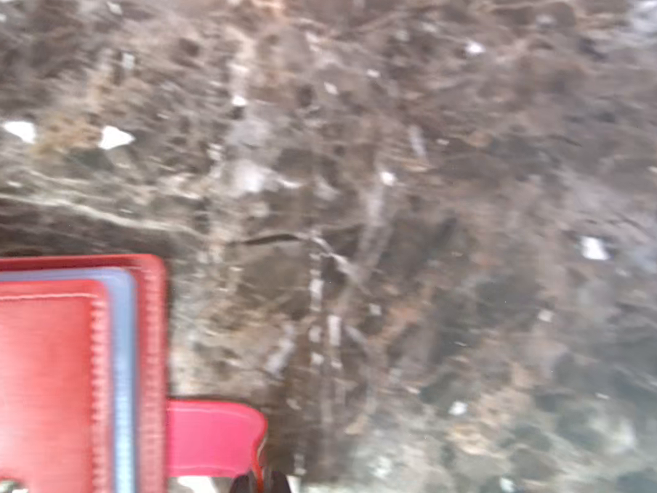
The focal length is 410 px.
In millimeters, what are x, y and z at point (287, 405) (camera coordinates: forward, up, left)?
(125, -45, 13)

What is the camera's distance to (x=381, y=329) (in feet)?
0.430

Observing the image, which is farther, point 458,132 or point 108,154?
point 458,132

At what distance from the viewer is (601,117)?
14.4 centimetres

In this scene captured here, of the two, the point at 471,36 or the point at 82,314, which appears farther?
the point at 471,36

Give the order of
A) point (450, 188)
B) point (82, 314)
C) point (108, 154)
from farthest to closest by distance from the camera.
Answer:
point (450, 188) → point (108, 154) → point (82, 314)

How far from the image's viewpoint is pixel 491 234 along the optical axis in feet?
0.451

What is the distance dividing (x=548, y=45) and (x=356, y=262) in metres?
0.085

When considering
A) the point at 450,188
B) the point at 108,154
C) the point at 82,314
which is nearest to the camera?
the point at 82,314

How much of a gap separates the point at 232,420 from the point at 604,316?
118 millimetres

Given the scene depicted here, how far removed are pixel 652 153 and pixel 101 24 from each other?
0.171m

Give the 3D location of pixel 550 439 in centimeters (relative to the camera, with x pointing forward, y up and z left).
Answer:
(14.1, -5.6, -6.6)

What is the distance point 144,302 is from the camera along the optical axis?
0.109 meters

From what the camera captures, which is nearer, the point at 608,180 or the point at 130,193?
the point at 130,193

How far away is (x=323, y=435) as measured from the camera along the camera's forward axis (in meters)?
0.127

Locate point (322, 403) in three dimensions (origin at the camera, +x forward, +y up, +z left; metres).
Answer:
(0.127, -0.045, 0.003)

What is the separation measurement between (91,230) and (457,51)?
122 millimetres

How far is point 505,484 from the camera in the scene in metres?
0.138

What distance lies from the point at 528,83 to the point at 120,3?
4.91 inches

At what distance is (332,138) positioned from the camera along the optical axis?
12.8 centimetres

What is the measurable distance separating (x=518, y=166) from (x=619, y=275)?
44mm

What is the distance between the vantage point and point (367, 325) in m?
0.130

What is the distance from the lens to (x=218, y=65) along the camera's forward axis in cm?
12.2
